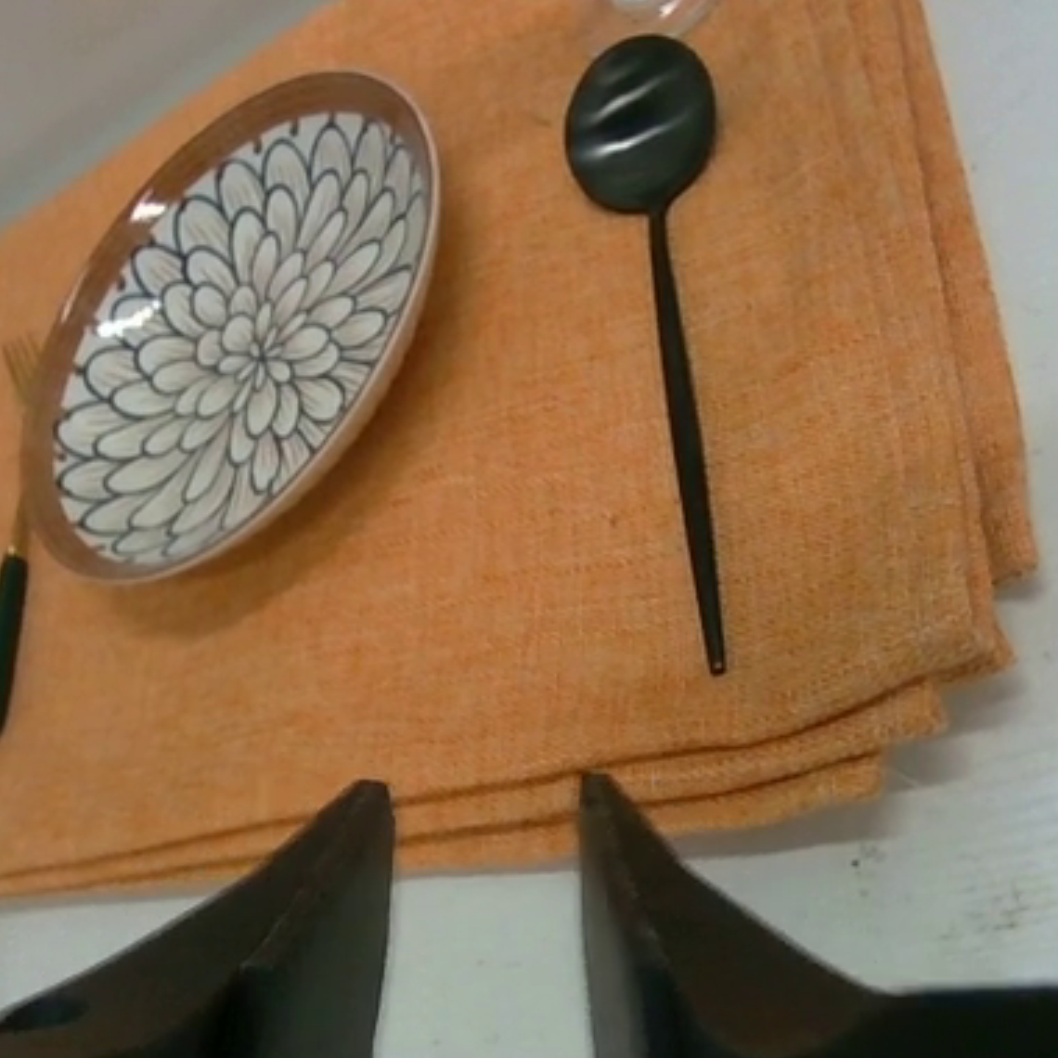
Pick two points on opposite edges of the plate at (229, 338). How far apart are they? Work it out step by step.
Actual span ~ 19.9 cm
Opposite edges: (75, 569), (395, 89)
Span in pixels = sqrt((395 - 75)**2 + (569 - 89)**2) = 577 px
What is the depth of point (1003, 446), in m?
0.253
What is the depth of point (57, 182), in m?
0.613
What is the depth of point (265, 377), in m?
0.405
